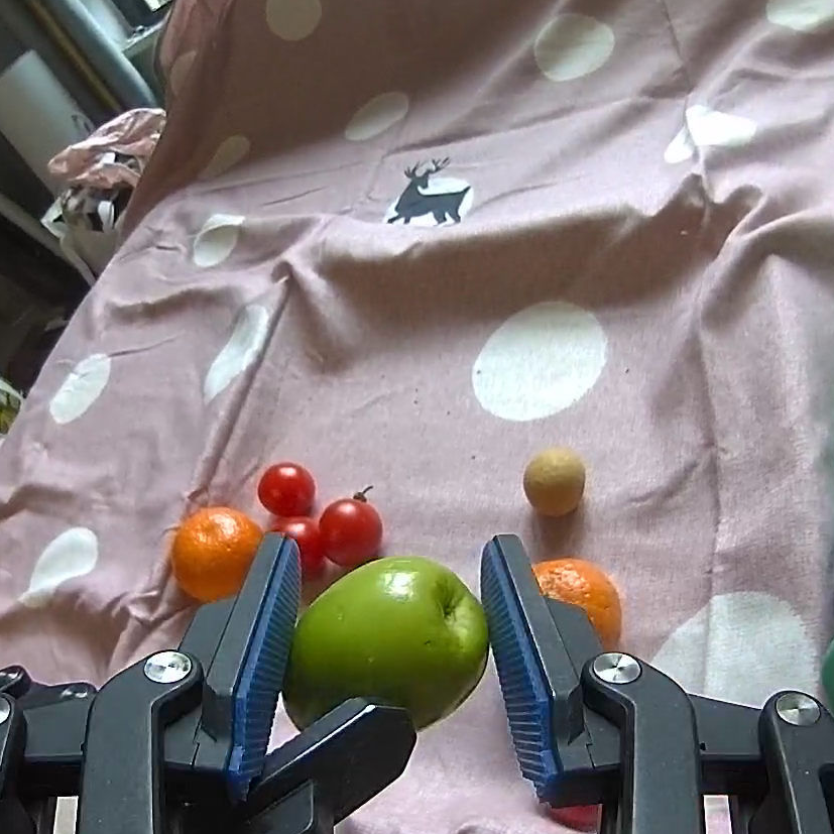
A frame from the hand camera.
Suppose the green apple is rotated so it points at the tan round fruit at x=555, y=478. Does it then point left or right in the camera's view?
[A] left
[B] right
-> B
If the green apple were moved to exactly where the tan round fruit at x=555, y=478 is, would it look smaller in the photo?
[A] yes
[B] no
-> A
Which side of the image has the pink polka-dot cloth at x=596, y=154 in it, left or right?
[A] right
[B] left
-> A
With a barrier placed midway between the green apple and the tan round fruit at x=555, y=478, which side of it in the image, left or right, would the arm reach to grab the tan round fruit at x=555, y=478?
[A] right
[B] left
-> A
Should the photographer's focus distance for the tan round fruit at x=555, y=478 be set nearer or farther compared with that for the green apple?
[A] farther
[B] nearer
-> A
